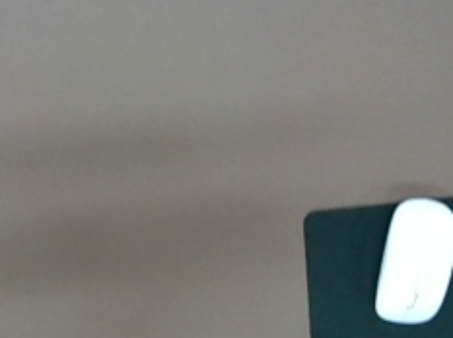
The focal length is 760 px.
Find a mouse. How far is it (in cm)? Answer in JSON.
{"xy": [413, 259], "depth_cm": 63.8}
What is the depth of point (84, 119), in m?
0.627
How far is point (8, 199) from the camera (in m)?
0.640
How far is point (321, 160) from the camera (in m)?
0.637
